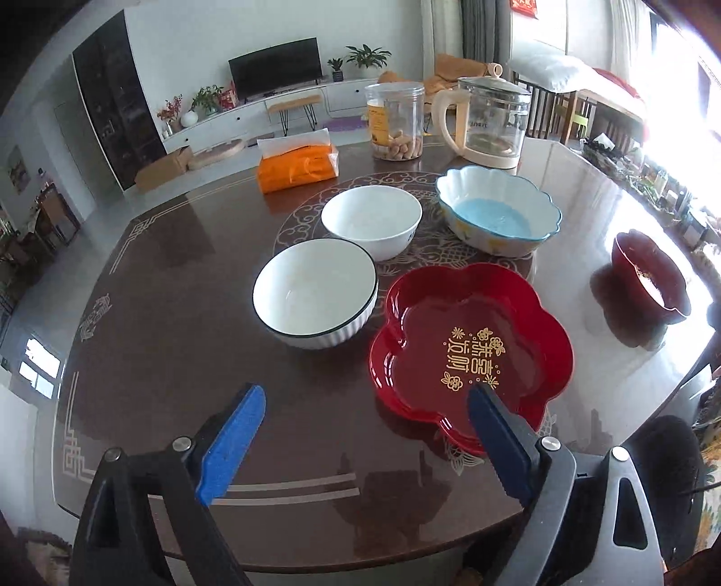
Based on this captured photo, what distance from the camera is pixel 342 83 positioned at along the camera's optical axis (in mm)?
2003

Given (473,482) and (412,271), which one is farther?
(412,271)

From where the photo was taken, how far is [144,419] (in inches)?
8.93

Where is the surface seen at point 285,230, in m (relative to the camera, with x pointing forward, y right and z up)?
(0.388, -0.118, 0.118)

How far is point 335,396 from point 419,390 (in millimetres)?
74

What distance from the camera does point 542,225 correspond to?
31.3 cm

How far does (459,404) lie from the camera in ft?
0.710

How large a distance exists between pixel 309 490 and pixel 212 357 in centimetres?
17.6

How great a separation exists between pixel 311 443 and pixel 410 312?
15.3 centimetres

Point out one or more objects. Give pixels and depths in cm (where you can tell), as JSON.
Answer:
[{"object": "plain white bowl", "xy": [372, 221], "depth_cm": 33.8}, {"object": "dark glossy table", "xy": [180, 343], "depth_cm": 28.5}, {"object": "empty glass kettle", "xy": [489, 122]}, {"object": "clear jar", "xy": [395, 122]}]

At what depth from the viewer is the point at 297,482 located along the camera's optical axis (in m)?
0.194

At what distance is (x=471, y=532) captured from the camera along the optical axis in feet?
0.509

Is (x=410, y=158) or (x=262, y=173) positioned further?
(x=410, y=158)

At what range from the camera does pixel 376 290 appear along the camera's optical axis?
0.227 m

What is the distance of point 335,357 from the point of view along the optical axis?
26.1 centimetres

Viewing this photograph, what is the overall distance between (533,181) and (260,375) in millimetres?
576

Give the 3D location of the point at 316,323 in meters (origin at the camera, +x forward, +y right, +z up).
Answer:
(0.254, -0.045, -0.013)

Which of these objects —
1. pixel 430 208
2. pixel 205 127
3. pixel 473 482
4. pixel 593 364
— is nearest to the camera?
pixel 473 482
